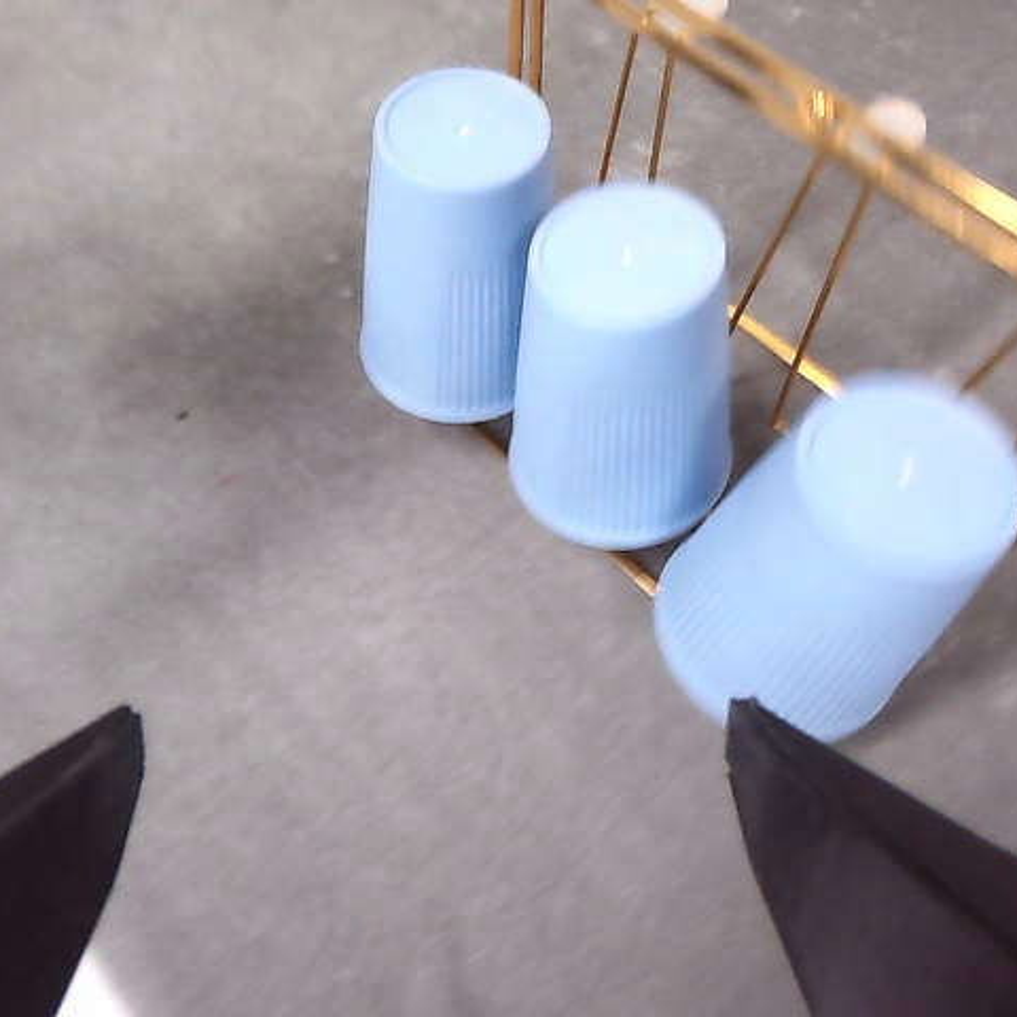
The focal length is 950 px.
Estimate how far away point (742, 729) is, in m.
0.116
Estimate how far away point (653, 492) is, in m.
0.322
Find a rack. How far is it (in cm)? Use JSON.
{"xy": [929, 181], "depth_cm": 26.6}
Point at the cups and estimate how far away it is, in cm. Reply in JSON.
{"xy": [456, 210], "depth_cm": 29.6}
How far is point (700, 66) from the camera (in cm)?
29.3
